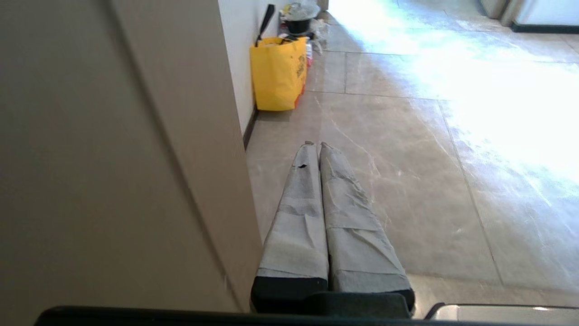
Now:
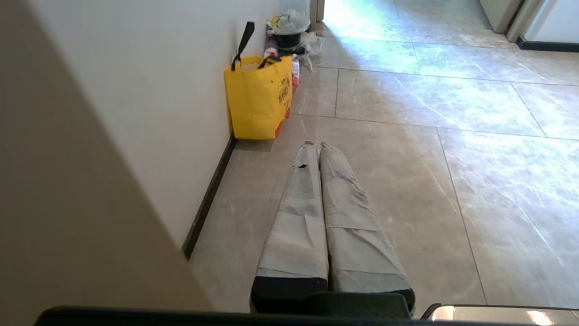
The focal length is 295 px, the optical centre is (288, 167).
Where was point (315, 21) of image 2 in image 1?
[321, 10]
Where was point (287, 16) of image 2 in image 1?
[297, 4]
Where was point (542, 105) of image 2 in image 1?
[533, 80]
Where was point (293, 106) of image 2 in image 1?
[307, 84]
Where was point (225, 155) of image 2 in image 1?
[250, 124]
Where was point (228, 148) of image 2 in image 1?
[252, 119]
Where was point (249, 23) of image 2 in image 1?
[270, 5]
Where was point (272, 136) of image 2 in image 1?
[292, 106]
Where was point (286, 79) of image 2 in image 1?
[302, 57]
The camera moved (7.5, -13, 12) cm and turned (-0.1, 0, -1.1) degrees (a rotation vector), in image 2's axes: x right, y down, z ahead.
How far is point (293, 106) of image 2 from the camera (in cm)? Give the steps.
Same point in image 1: (307, 84)
Lens distortion: small
Corrected for the turn = (307, 84) rotated by (0.1, 0, 1.1) degrees = (309, 84)
Disparity in y = 84 - 106 = -22 px
Pixels from centre = 84 - 167 = -83 px
Depth = (focal length · move down - pixels from centre · move ahead) / disparity = (295 · (-13) - (-83) · 12) / (-22) = (-3835 - (-996)) / (-22) = -2839 / (-22) = 129.0 cm
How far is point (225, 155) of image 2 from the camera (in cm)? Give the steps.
Same point in image 1: (250, 124)
Lens distortion: small
Corrected for the turn = (250, 124) rotated by (0.1, 0, 1.1) degrees = (251, 123)
Disparity in y = 123 - 155 = -32 px
Pixels from centre = 123 - 167 = -44 px
Depth = (focal length · move down - pixels from centre · move ahead) / disparity = (295 · (-13) - (-44) · 12) / (-32) = (-3835 - (-528)) / (-32) = -3307 / (-32) = 103.3 cm
